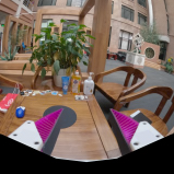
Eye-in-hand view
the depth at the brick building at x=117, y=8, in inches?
Around 224.8 inches.
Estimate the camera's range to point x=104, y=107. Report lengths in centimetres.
Around 170.2 centimetres.
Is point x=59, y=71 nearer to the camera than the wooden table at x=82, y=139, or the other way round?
The wooden table at x=82, y=139.
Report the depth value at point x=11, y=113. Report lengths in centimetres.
Around 46.3 centimetres.
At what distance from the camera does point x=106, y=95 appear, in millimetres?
Around 1284 millimetres.
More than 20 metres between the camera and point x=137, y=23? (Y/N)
N.
